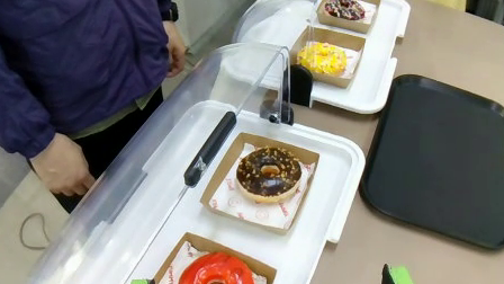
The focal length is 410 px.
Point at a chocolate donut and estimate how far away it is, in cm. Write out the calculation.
Pixel: (269, 172)
Edge pixels: (236, 174), (300, 174)
Apparent size = 300 - 236 = 64 px
Actual size ~ 9.1 cm
Depth = focal length * actual size / apparent size = 410 * 9.1 / 64 = 58.3 cm
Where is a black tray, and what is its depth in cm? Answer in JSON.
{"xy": [442, 165], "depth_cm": 61.2}
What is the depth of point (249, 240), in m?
0.54
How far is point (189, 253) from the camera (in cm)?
51.2
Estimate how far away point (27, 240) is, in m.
1.55
